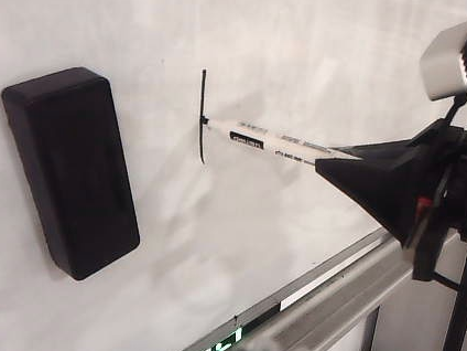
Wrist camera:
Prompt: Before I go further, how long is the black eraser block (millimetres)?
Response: Around 126 mm long.

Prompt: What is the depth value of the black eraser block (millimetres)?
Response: Somewhere near 269 mm.

